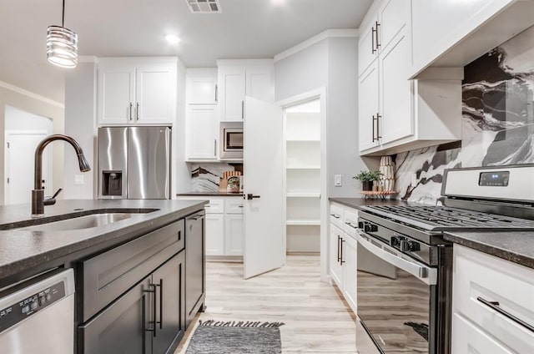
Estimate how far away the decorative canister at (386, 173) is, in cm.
282.4
